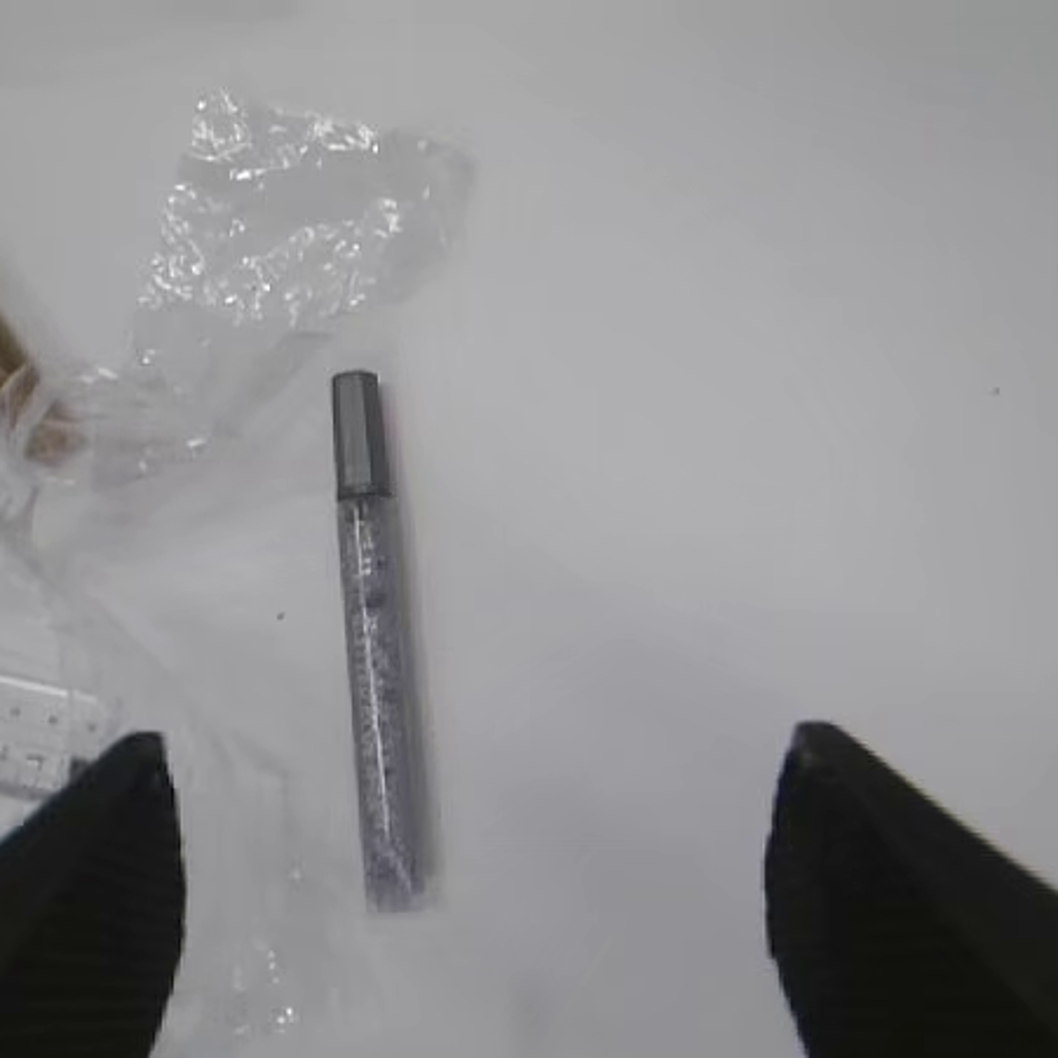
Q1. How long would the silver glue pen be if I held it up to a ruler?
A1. The longest side of the silver glue pen is approximately 0.130 meters.

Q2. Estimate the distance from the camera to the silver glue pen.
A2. From the viewpoint of this photo, the silver glue pen is 0.274 meters away.

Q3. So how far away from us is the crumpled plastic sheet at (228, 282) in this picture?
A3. In camera coordinates, the crumpled plastic sheet has a depth of 0.310 meters.

